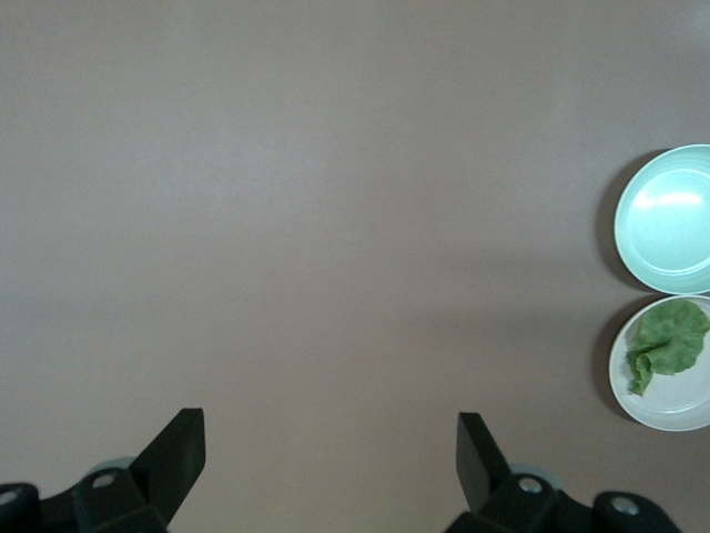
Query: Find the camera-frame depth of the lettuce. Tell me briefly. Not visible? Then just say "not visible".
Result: 0.600 m or so.
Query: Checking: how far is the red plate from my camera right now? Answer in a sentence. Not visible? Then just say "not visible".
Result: not visible
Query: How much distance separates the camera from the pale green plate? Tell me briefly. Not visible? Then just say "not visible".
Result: Approximately 0.581 m.
